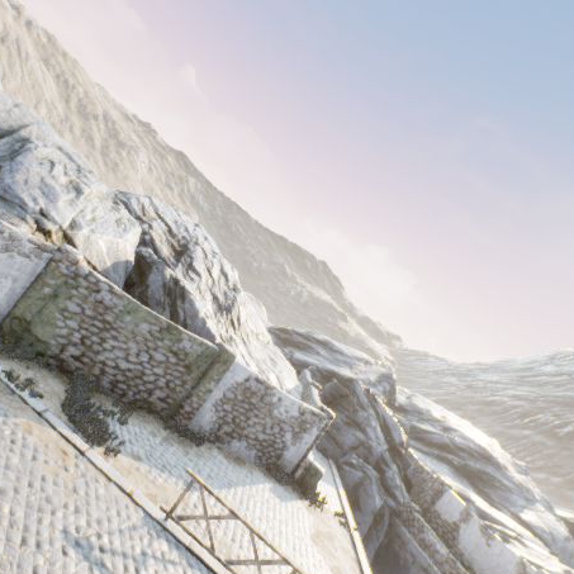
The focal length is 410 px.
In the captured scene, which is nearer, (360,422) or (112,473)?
(112,473)

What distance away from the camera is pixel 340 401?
91.9 feet

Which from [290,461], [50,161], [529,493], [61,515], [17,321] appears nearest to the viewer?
[61,515]

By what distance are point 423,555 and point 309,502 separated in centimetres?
883

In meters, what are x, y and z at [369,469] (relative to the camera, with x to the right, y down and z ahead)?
(4.41, 10.03, 24.63)

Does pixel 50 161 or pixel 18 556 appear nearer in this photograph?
pixel 18 556

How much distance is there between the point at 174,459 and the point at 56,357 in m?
4.65

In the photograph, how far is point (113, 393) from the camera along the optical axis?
42.7ft

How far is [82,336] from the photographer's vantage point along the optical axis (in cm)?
1198

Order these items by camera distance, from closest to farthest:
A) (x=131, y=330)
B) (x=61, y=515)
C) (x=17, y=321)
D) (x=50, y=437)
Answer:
(x=61, y=515)
(x=50, y=437)
(x=17, y=321)
(x=131, y=330)

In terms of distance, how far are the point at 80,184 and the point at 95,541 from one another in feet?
37.8

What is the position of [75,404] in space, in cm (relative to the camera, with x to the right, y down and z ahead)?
(-570, 311, 1070)

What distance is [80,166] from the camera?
15995 millimetres

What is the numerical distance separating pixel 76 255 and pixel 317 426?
38.8 ft

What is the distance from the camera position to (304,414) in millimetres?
17238

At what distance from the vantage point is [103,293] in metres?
11.9

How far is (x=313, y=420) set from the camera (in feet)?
57.6

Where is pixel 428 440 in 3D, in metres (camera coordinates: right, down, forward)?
(10.73, 11.62, 34.37)

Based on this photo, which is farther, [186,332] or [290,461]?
[290,461]

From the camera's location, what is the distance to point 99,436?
10392mm

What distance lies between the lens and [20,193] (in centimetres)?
1137

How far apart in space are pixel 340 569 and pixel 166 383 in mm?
8030

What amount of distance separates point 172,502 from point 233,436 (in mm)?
5309
